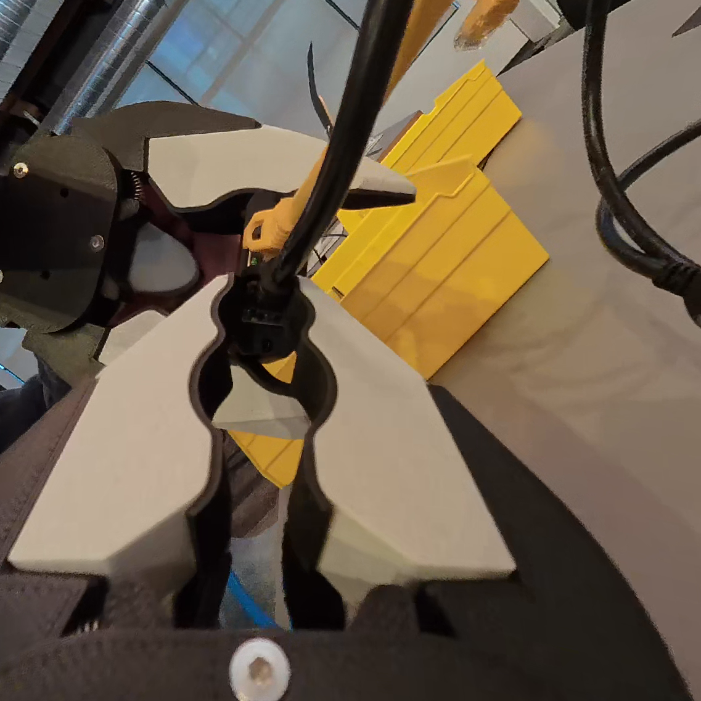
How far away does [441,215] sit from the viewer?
37.9 centimetres

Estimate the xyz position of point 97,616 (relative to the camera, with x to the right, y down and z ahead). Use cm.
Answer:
(-3.2, 3.3, 5.8)

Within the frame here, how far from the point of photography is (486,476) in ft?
0.27

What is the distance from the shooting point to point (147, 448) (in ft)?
0.25

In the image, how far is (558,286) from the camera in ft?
1.24

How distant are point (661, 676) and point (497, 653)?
0.056 ft

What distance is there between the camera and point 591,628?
6.5 centimetres

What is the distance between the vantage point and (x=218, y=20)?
4.54 metres

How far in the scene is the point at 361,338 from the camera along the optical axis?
109 mm

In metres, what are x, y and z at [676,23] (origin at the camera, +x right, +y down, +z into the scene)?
(0.313, -0.329, 0.554)

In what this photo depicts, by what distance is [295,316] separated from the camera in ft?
0.42

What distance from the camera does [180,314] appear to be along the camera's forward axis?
0.11 metres

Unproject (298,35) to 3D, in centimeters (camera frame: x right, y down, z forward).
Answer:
(-54.9, -306.8, 468.3)

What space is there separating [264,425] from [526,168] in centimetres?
54.6
